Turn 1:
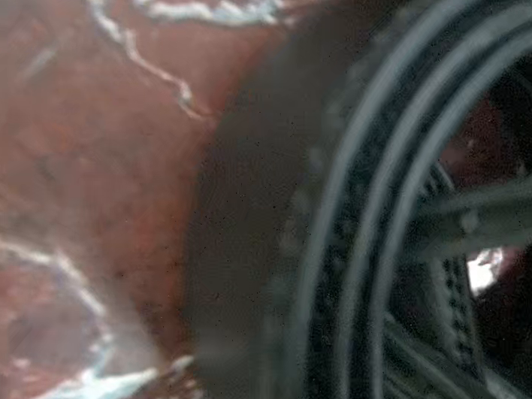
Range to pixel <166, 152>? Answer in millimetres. 86
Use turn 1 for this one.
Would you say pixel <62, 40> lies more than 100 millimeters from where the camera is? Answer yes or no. No
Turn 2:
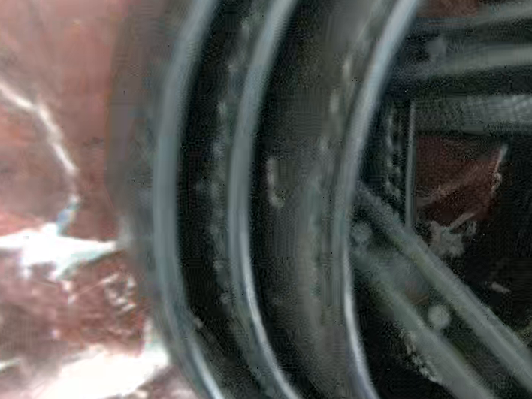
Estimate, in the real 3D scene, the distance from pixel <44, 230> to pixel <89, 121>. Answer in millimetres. 18
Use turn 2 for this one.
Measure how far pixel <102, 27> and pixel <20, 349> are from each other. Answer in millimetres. 51
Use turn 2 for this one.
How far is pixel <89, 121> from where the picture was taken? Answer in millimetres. 92
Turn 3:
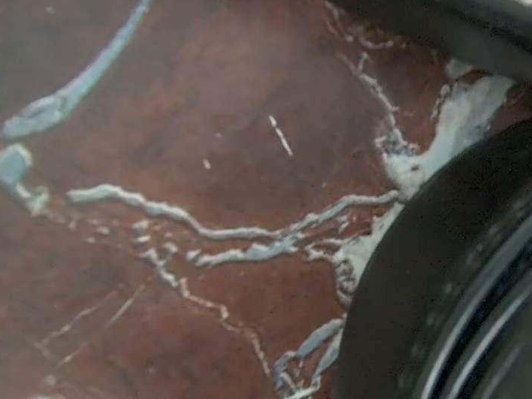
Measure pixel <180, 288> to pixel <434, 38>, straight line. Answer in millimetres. 71
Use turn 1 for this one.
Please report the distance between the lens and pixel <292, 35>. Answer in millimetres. 89
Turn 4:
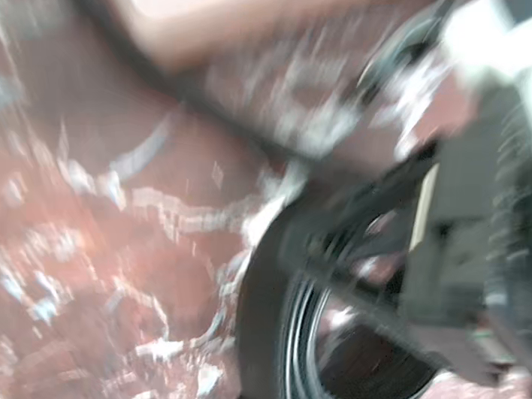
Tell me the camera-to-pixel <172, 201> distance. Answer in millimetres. 266
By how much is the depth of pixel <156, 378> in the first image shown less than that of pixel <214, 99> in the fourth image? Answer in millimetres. 186
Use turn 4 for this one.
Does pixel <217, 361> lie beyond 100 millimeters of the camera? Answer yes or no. Yes
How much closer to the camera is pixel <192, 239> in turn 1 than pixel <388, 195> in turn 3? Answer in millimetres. 23
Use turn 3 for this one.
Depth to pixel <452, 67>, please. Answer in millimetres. 108
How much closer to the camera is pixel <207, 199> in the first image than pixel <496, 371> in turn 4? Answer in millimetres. 52
